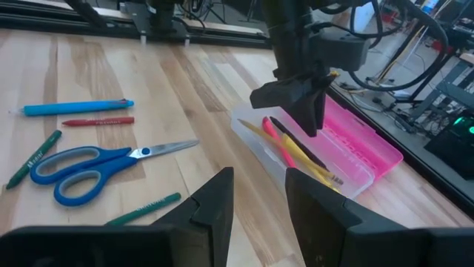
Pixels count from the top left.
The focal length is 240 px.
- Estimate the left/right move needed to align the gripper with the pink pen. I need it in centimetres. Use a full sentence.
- The left/right gap between the gripper fingers and the pink pen measures 4.3 cm to the right.
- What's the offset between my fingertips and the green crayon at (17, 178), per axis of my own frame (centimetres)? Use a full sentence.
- The displacement from the fingertips to the green crayon at (17, 178) in the end-effector frame is 23.7 cm to the left, 7.1 cm down and 11.7 cm forward.
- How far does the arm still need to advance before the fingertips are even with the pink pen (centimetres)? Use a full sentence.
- Only counting the approach direction, the pink pen is forward of the fingertip plane by 30.0 cm.
